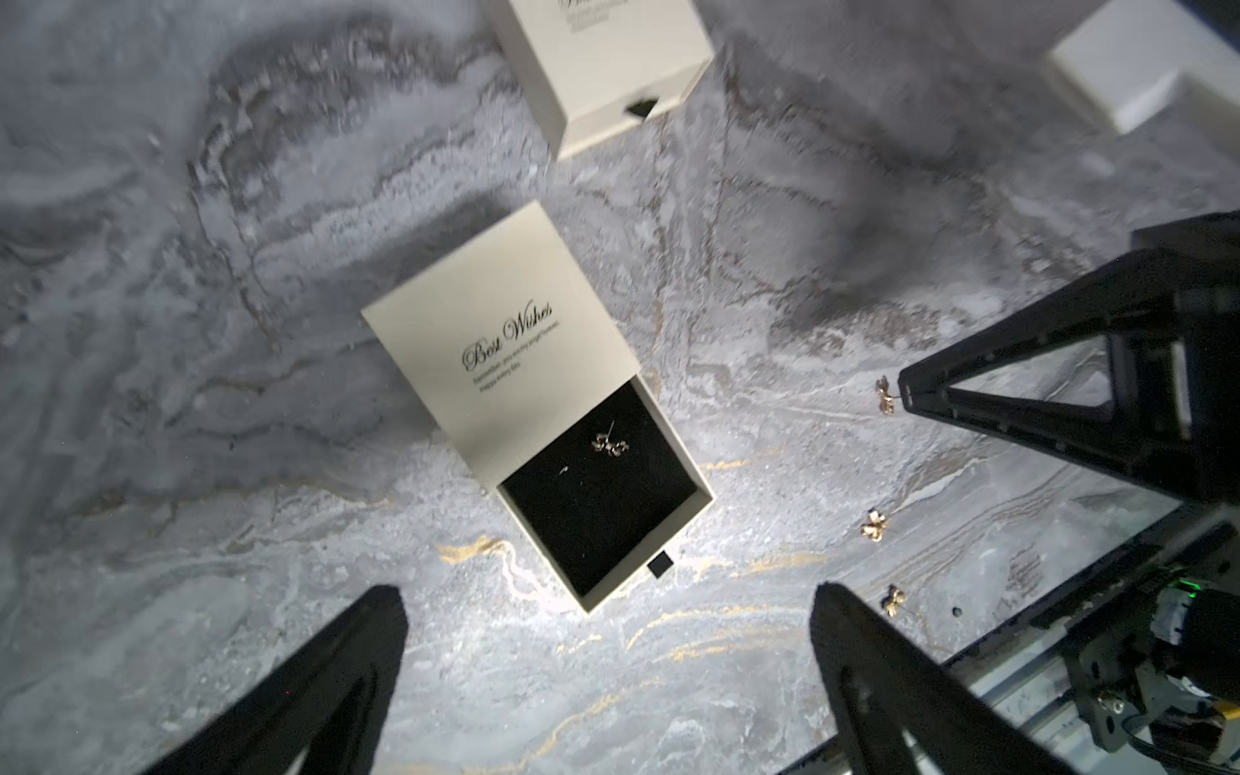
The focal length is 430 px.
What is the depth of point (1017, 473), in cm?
28.1
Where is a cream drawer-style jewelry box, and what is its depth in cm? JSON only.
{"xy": [497, 332], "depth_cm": 16.9}
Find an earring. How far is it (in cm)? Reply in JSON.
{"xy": [604, 445], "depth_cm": 18.8}
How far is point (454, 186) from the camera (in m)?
0.201
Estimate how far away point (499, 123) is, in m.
0.208
